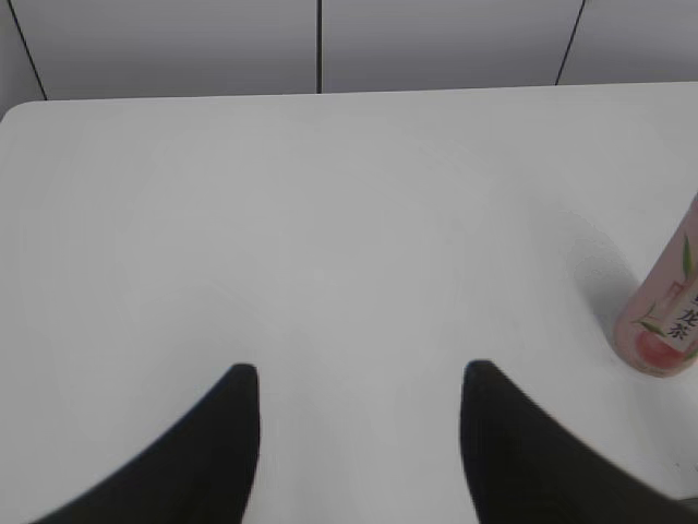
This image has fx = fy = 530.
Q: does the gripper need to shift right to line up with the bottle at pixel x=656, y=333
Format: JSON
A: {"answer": true}
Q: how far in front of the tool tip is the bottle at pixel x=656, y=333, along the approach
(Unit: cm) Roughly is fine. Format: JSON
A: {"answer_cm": 26}
